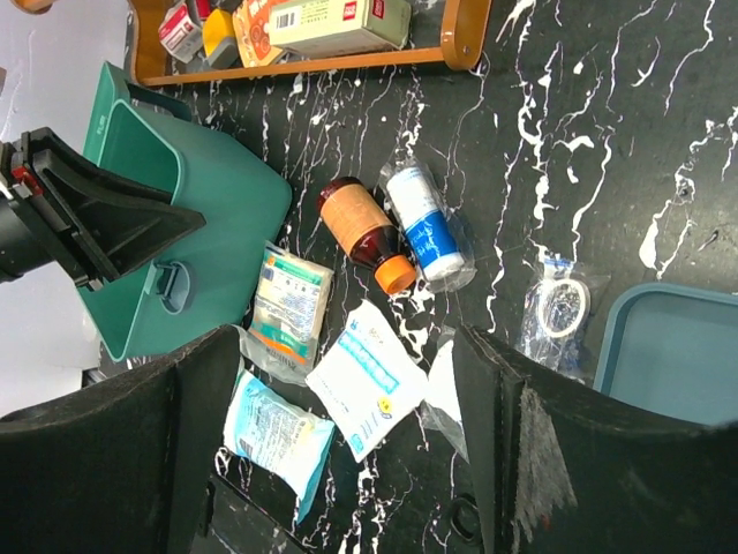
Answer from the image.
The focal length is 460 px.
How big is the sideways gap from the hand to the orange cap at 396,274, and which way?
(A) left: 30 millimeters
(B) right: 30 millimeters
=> B
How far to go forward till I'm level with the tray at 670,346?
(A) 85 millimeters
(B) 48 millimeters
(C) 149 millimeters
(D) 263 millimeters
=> B
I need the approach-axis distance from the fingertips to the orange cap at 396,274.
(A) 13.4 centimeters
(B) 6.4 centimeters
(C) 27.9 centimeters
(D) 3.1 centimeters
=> A
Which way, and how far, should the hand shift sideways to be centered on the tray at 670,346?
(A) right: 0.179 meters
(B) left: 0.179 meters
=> A
